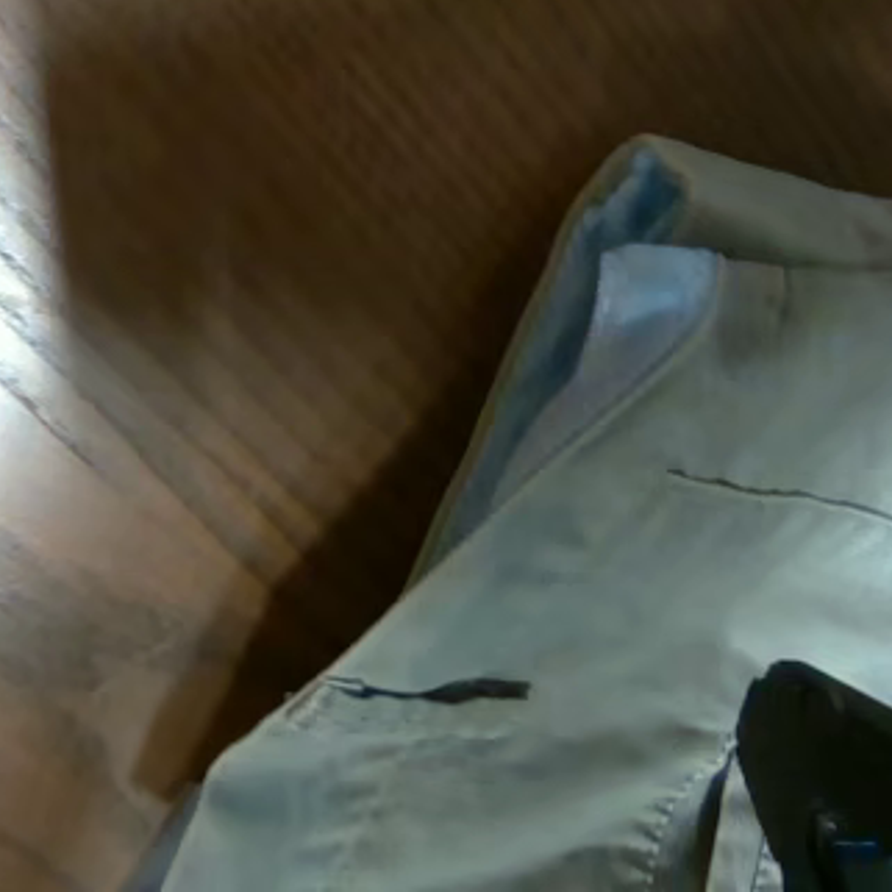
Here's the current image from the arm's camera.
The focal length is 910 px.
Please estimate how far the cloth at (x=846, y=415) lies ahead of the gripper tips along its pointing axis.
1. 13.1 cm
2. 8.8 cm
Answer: 2
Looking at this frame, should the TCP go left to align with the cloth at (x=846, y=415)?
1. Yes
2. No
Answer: 2
